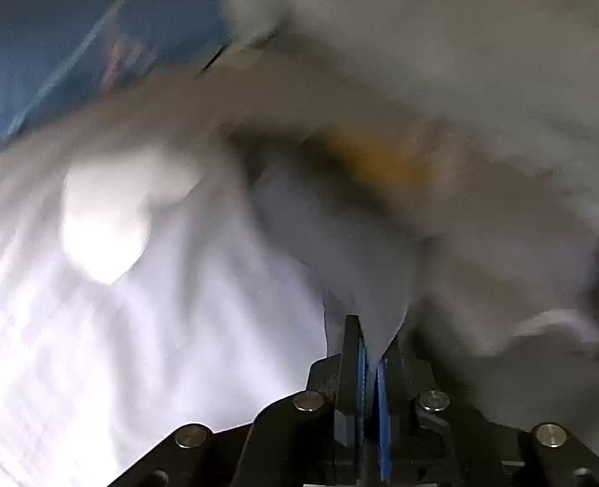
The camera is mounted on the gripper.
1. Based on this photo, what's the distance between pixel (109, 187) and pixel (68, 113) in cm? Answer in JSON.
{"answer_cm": 13.8}
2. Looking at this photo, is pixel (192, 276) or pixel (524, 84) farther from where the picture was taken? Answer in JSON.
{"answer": "pixel (524, 84)"}
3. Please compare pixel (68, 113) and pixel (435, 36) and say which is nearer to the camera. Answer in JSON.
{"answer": "pixel (68, 113)"}
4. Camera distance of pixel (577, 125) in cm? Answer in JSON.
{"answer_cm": 43.7}
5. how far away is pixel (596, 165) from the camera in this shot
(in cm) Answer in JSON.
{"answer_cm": 45.2}
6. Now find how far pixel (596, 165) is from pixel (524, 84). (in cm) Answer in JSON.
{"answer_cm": 17.9}
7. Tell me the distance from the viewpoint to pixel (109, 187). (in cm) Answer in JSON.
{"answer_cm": 27.4}
